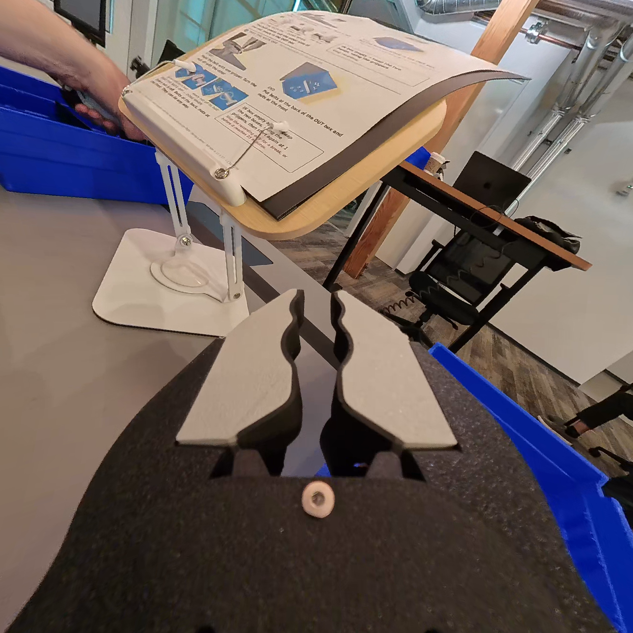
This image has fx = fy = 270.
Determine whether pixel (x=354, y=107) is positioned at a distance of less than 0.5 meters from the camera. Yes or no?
yes
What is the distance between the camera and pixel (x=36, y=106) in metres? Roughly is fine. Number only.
0.45
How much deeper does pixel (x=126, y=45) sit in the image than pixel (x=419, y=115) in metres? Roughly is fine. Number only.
3.44
